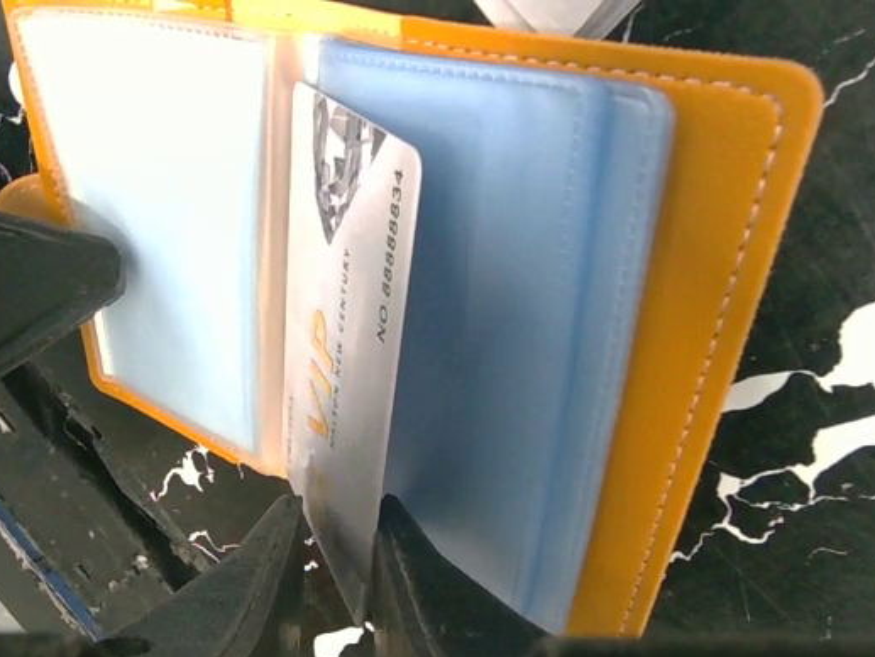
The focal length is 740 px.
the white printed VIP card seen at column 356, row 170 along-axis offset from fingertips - 18 mm
